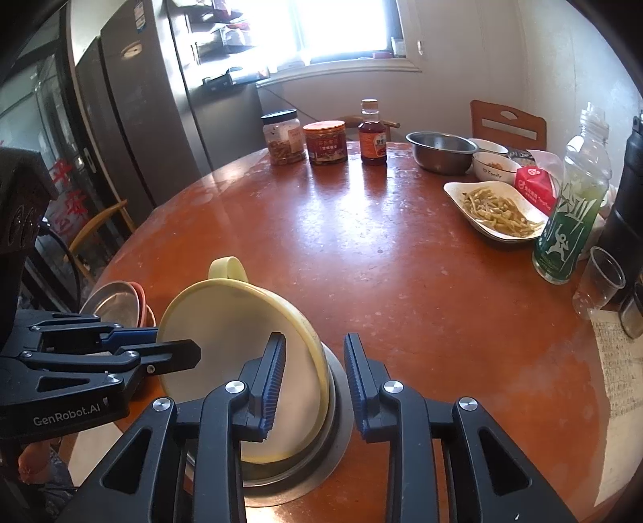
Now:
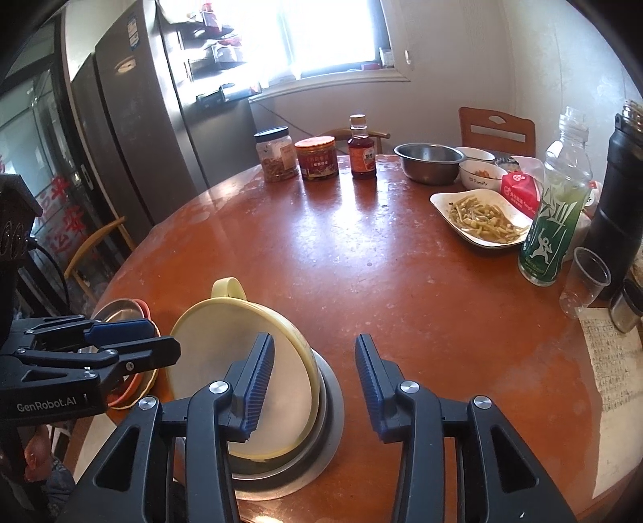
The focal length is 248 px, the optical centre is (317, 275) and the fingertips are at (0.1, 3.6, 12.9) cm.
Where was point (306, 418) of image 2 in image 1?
[314, 417]
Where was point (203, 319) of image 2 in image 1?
[201, 302]
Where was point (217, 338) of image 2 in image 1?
[215, 326]
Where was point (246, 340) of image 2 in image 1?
[248, 329]
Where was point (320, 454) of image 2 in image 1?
[326, 456]
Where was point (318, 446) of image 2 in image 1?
[326, 448]
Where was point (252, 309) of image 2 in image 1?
[256, 294]
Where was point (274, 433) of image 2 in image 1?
[279, 433]
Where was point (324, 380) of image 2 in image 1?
[332, 375]
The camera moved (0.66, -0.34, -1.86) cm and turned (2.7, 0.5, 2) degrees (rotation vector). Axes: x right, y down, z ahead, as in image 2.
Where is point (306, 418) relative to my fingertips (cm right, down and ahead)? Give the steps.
Same point in image 1: (314, 417)
Lens distortion: noticeable, but triangulation still works here
With the camera's turn undone = (314, 417) rotated by (-2.7, -0.5, -2) degrees = (317, 433)
Disparity in y = 433 - 418 = 15 px
Pixels from centre = 433 - 275 = 158 px
Depth = (focal length × move down - pixels from centre × move ahead) / disparity = (248 × (-0.34) - 158 × (-1.86)) / 15 = (-84.32 - (-293.88)) / 15 = 209.56 / 15 = 14.0 cm
Right of the camera ≈ -0.7 cm
Down from the camera ≈ 9.1 cm
Offset = (right, down, depth) - fingertips = (-0.7, 9.1, 14.0) - (0.1, 3.6, 12.9) = (-0.8, 5.5, 1.1) cm
Between the fingers? no
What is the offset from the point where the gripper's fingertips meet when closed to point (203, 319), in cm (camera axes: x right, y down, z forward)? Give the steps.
Same point in image 1: (201, 302)
Lens distortion: small
With the camera's turn undone = (201, 302) rotated by (-2.7, -0.5, -2) degrees = (199, 318)
Disparity in x = 199 - 203 = -4 px, too small to triangulate
Depth by eye ≈ 15.0 cm
Right of the camera ≈ -7.5 cm
Down from the camera ≈ 2.9 cm
Offset = (right, down, depth) - fingertips = (-7.5, 2.9, 15.0) - (0.1, 3.6, 12.9) = (-7.6, -0.7, 2.1) cm
Between the fingers? no
